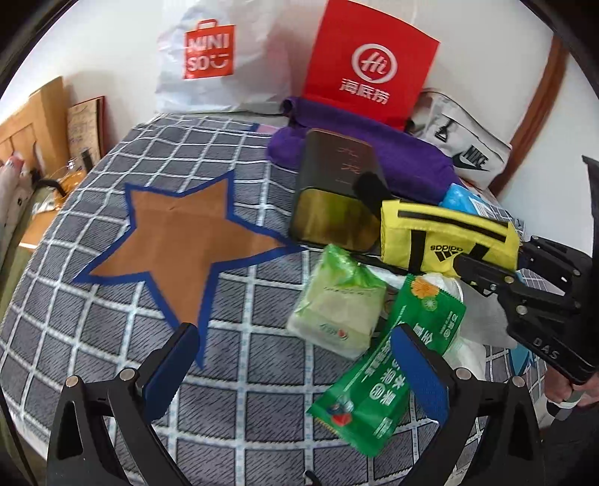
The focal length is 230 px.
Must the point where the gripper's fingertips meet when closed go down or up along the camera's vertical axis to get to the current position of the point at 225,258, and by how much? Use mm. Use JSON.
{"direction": "up", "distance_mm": 36}

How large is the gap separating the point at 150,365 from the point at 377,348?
0.130 meters

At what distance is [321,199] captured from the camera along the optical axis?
163 millimetres

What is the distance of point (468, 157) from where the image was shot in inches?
15.48

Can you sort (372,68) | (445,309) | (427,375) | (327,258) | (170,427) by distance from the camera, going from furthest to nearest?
(372,68)
(327,258)
(445,309)
(170,427)
(427,375)

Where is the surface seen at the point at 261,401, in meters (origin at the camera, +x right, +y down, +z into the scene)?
(-0.021, 0.088, 0.122)

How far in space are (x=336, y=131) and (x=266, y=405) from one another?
1.348ft

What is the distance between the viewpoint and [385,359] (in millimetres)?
131

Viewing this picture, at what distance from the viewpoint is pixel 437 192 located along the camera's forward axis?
0.893 feet

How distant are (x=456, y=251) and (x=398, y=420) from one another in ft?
0.402

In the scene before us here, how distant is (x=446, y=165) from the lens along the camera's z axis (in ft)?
1.210

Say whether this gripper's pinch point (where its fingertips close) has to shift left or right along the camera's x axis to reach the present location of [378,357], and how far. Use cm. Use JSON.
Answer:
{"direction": "right", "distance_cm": 5.3}

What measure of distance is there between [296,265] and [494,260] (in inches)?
6.17

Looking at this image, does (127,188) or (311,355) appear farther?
(127,188)

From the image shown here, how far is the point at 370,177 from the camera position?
0.473ft

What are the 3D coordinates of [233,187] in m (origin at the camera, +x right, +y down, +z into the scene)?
(-0.065, -0.075, 0.224)

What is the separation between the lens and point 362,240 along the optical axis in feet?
0.641

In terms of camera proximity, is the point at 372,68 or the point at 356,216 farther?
the point at 372,68

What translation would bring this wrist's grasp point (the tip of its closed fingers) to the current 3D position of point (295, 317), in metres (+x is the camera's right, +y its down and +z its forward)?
(0.000, 0.000, 0.007)

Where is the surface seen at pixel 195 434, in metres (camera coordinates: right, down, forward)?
(-0.061, 0.106, 0.100)

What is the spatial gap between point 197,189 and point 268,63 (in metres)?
0.245

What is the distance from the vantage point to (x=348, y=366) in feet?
0.476

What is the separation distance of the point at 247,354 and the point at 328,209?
0.118 m

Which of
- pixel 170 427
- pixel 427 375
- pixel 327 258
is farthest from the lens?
pixel 327 258

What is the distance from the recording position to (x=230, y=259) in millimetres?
176

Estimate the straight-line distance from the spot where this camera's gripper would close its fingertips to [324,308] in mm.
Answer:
21

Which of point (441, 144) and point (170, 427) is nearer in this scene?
point (170, 427)
